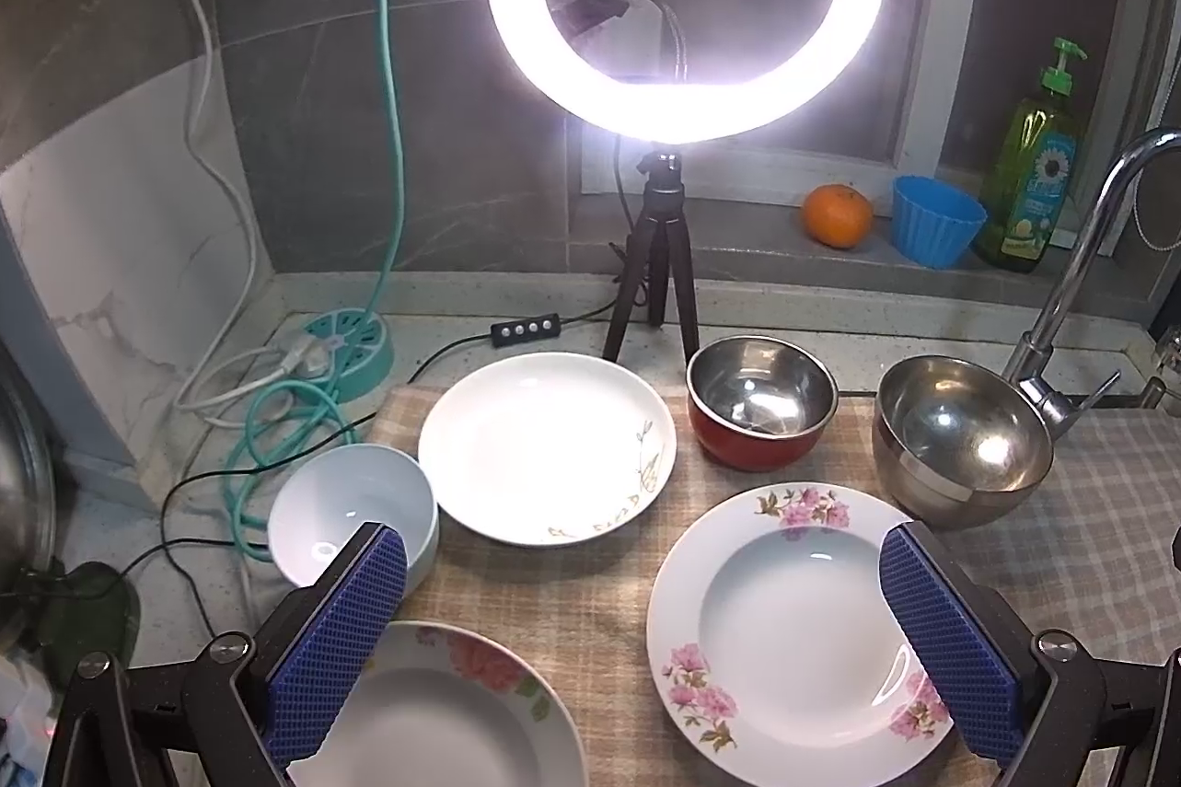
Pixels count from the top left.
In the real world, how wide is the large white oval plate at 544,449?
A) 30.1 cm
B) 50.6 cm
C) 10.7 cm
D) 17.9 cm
D)

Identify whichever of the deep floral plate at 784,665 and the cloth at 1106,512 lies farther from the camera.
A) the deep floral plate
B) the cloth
B)

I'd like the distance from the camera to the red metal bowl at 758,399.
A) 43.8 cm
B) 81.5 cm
A)

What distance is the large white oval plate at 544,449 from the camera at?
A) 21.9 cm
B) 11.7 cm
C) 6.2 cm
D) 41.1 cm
D)

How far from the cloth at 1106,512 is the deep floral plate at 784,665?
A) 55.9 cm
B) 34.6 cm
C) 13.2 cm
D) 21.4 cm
B)

